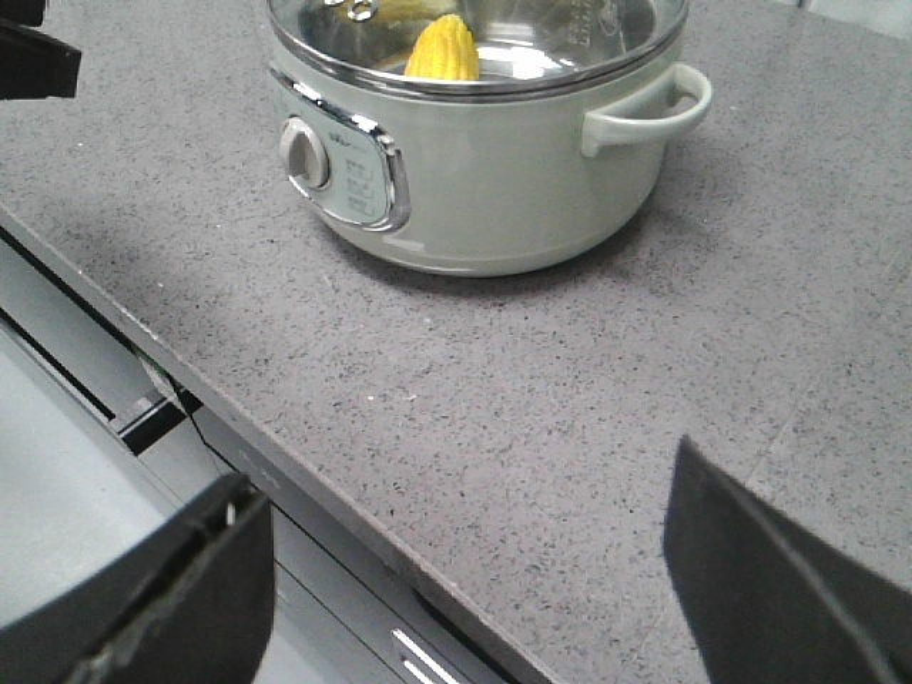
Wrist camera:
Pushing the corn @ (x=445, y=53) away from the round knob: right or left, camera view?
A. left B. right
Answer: B
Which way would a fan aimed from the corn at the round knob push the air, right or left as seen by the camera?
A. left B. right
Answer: A
